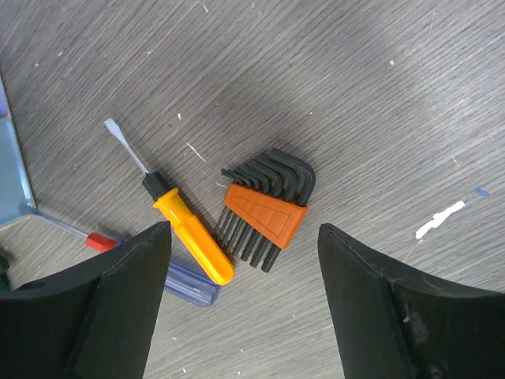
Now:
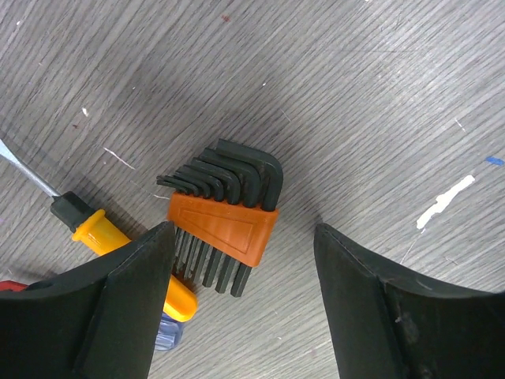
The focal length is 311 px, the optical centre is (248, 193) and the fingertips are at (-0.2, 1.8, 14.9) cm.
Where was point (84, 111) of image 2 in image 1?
[178, 116]
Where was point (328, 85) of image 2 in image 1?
[357, 119]
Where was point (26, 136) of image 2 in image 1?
[134, 128]
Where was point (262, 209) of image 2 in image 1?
[296, 204]
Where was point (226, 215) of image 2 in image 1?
[268, 205]
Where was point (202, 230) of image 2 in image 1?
[248, 215]
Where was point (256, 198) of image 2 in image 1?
[292, 195]
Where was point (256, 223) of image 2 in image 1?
[290, 214]
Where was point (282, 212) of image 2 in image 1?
[310, 210]
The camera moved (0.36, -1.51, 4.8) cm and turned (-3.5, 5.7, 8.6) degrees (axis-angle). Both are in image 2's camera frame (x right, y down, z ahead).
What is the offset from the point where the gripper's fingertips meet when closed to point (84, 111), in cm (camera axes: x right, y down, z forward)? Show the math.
In image 1: (178, 116)
Lens distortion: small
Without the rotation = (178, 116) rotated by (3.5, -5.7, -8.6) degrees = (130, 107)
Shift in x = 130 - 84 = 46 px
Pixels from centre = 130 - 248 = -118 px
Depth = (focal length · move right - pixels from centre · move ahead) / shift = (311 · 0.36 - (-118) · 4.8) / 46 = (111.96 - (-566.4)) / 46 = 678.36 / 46 = 14.7 cm
Right of the camera ≈ -7.9 cm
Down from the camera ≈ -3.9 cm
Offset = (right, down, depth) - fingertips = (-7.9, -3.9, 14.7) - (-0.2, 1.8, 14.9) = (-7.7, -5.7, -0.2) cm
Between the fingers? no
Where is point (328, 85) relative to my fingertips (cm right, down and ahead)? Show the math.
In image 1: (357, 119)
Lens distortion: small
Without the rotation = (357, 119) rotated by (3.5, -5.7, -8.6) degrees = (312, 88)
Shift in x = 312 - 328 = -16 px
Pixels from centre = 312 - 248 = 64 px
Depth = (focal length · move right - pixels from centre · move ahead) / shift = (311 · 0.36 - 64 · 4.8) / (-16) = (111.96 - 307.2) / (-16) = -195.24 / (-16) = 12.2 cm
Right of the camera = (x - centre x) · depth / focal length = (328 - 248) · 12.2 / 311 = 3.1 cm
Down from the camera = (y - centre y) · depth / focal length = (85 - 193) · 12.2 / 311 = -4.2 cm
Offset = (right, down, depth) - fingertips = (3.1, -4.2, 12.2) - (-0.2, 1.8, 14.9) = (3.3, -6.0, -2.7) cm
Between the fingers? no
